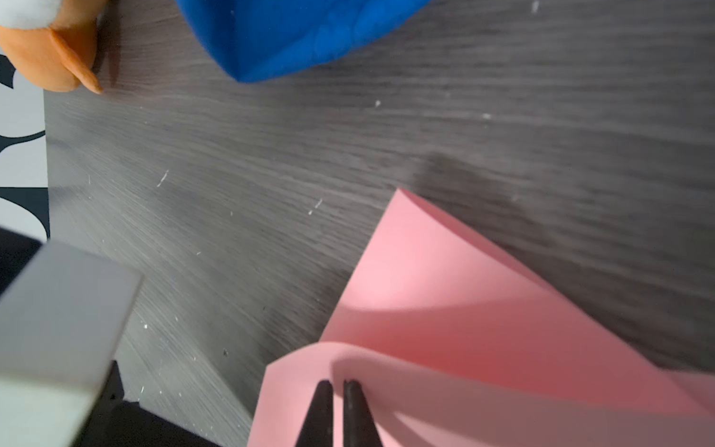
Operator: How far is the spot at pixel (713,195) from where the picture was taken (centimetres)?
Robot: That's 5.9 centimetres.
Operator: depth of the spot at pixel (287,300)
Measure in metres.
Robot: Close to 0.132 metres.
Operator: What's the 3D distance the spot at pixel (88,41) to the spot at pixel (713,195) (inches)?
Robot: The distance is about 14.2 inches.
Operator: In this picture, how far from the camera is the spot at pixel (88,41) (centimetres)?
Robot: 24.2 centimetres, roughly.
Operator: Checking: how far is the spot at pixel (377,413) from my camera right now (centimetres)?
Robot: Depth: 9.0 centimetres.
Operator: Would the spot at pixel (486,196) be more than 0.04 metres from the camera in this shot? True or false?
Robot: True.
